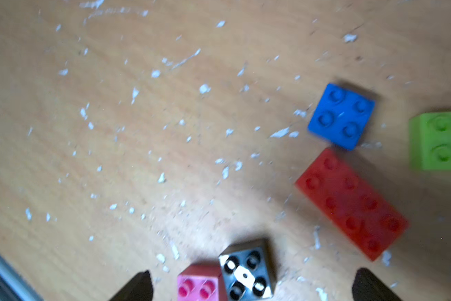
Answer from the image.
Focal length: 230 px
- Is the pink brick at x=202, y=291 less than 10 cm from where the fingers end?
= Yes
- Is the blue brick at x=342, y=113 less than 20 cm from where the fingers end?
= Yes
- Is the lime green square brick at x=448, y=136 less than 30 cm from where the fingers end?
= Yes
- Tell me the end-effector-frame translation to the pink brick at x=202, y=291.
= 3.1 cm to the left, 6.5 cm down, 4.0 cm forward
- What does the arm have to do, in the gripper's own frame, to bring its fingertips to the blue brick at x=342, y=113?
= 6.1 cm to the right, 4.2 cm up, 8.0 cm forward
